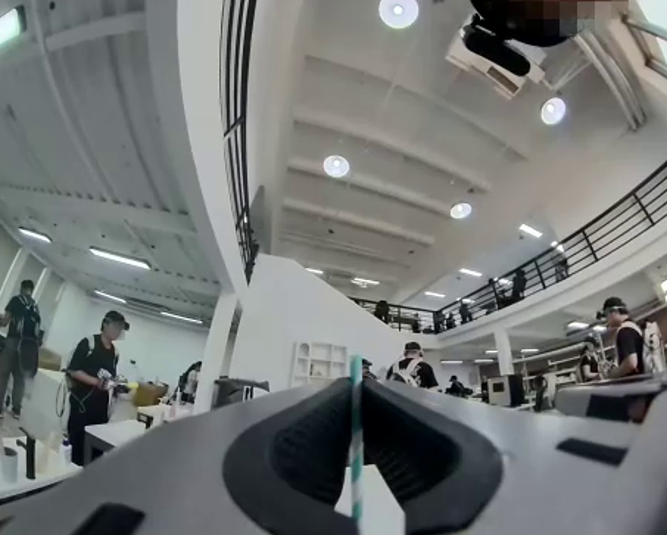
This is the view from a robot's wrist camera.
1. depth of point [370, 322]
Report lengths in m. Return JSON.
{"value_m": 5.15}
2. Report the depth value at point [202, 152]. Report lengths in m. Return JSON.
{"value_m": 1.53}
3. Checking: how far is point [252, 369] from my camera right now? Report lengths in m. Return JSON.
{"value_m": 4.00}
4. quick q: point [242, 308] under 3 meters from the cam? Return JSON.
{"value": false}
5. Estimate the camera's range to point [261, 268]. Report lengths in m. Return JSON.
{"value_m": 5.09}
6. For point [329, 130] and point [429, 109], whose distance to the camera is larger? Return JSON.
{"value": "point [329, 130]"}
